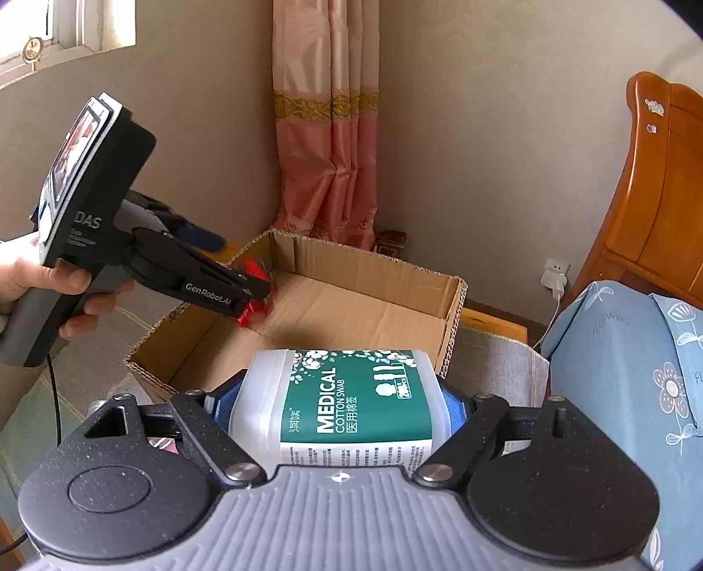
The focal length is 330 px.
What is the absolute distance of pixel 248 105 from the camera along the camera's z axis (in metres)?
0.61

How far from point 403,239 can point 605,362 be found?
2.421 ft

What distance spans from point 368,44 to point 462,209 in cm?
58.7

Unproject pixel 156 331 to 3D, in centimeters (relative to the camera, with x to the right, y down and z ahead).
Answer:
(-17.4, 2.8, 27.0)

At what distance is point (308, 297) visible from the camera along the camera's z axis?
0.41 metres

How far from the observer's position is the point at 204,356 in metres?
0.32

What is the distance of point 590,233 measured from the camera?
80.3cm

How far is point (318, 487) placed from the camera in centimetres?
5.3

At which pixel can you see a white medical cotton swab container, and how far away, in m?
(343, 404), 0.101 m

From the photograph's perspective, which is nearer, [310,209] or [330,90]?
[330,90]

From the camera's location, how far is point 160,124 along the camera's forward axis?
0.43 metres

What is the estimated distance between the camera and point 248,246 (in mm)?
378

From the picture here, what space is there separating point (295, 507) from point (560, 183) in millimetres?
1047

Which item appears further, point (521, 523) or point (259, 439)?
point (259, 439)

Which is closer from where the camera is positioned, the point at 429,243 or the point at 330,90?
the point at 330,90

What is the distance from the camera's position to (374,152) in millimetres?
770

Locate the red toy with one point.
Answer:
[255,303]

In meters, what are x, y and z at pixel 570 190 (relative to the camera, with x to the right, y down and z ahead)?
(0.680, -0.333, 0.760)

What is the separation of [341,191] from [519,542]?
0.77 m
